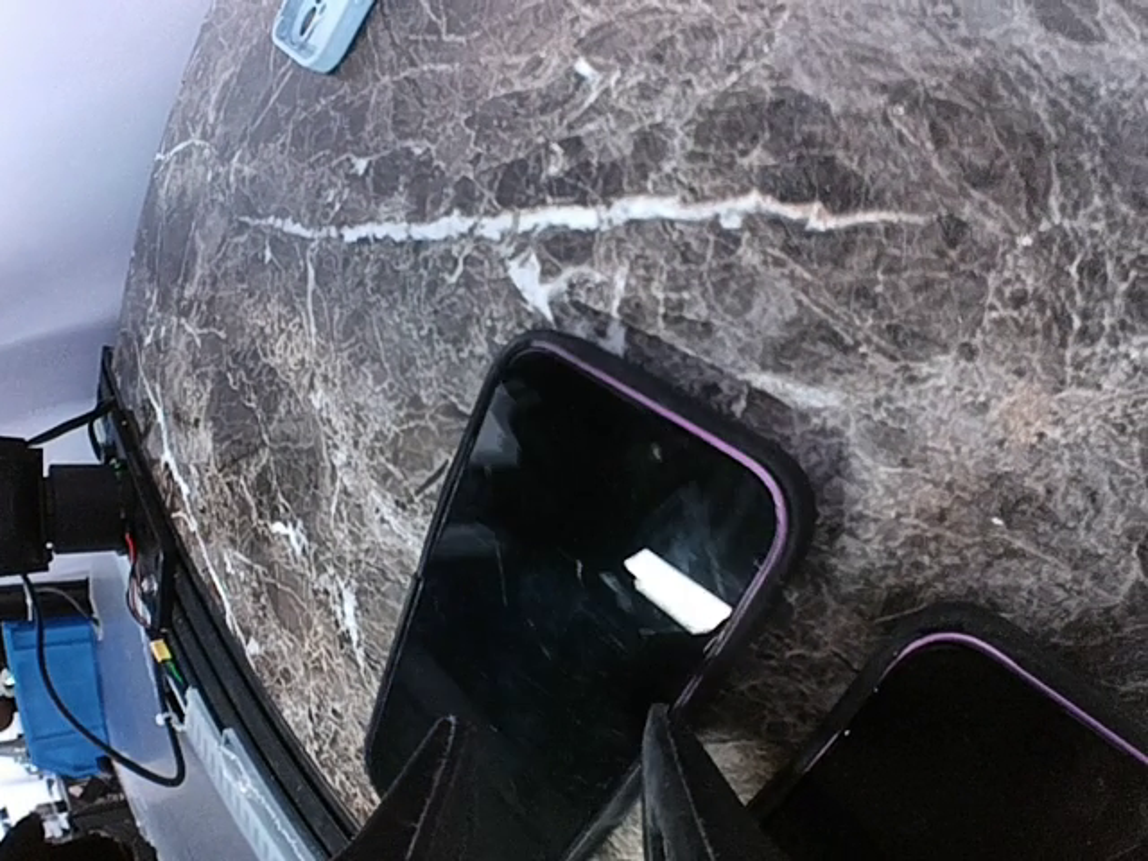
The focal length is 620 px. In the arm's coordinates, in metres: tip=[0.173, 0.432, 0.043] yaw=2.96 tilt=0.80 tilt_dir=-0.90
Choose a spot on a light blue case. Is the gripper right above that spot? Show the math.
Light blue case: pixel (313, 31)
Spot straight below the gripper: (624, 707)
Offset right in the picture ≈ -0.156 m
Offset up in the picture ≈ 0.238 m
Picture right, in the arm's axes = (cos(yaw), sin(yaw)) = (cos(2.96), sin(2.96)) = (-0.984, 0.181)
Picture up, in the arm's axes = (-sin(yaw), cos(yaw)) = (-0.181, -0.984)
Move = offset right × picture right + offset up × picture up = -0.156 × (-0.984, 0.181) + 0.238 × (-0.181, -0.984) = (0.110, -0.262) m
New position = tip + move = (0.173, 0.432) + (0.110, -0.262) = (0.283, 0.170) m
Distance to move = √(0.110² + (-0.262)²) = 0.284 m
Lined up (within 0.02 m)? 0.284 ≥ 0.02, so no
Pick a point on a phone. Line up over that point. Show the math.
Phone: pixel (616, 537)
Spot straight below the gripper: (624, 707)
Offset right in the picture ≈ -0.002 m
Offset up in the picture ≈ 0.033 m
Picture right, in the arm's axes = (cos(yaw), sin(yaw)) = (cos(2.96), sin(2.96)) = (-0.984, 0.181)
Picture up, in the arm's axes = (-sin(yaw), cos(yaw)) = (-0.181, -0.984)
Move = offset right × picture right + offset up × picture up = -0.002 × (-0.984, 0.181) + 0.033 × (-0.181, -0.984) = (-0.004, -0.033) m
New position = tip + move = (0.173, 0.432) + (-0.004, -0.033) = (0.169, 0.399) m
Distance to move = √((-0.004)² + (-0.033)²) = 0.033 m
Lined up to begin with (within 0.02 m)? 0.033 ≥ 0.02, so no
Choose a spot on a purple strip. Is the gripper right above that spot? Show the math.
Purple strip: pixel (720, 443)
Spot straight below the gripper: (624, 707)
Offset right in the picture ≈ 0.018 m
Offset up in the picture ≈ 0.050 m
Picture right, in the arm's axes = (cos(yaw), sin(yaw)) = (cos(2.96), sin(2.96)) = (-0.984, 0.181)
Picture up, in the arm's axes = (-sin(yaw), cos(yaw)) = (-0.181, -0.984)
Move = offset right × picture right + offset up × picture up = 0.018 × (-0.984, 0.181) + 0.050 × (-0.181, -0.984) = (-0.027, -0.046) m
New position = tip + move = (0.173, 0.432) + (-0.027, -0.046) = (0.146, 0.386) m
Distance to move = √((-0.027)² + (-0.046)²) = 0.053 m
Lined up (within 0.02 m)? 0.053 ≥ 0.02, so no
